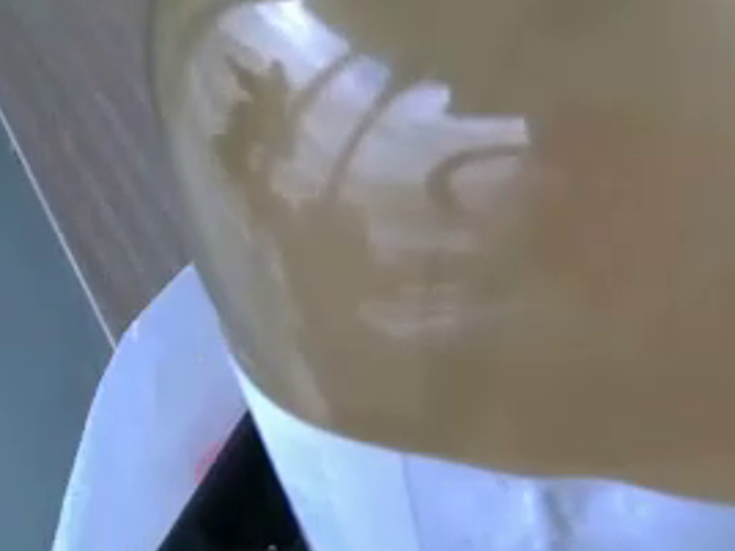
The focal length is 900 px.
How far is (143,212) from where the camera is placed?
265 millimetres

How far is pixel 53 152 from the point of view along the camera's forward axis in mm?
283

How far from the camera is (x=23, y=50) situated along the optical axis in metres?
0.310

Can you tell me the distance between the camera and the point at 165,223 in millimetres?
262

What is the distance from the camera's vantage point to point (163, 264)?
25.5 cm

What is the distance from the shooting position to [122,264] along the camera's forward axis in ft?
0.842

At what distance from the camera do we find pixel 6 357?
3.893 feet

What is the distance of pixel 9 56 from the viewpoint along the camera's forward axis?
309 millimetres

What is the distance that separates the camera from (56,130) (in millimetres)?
288
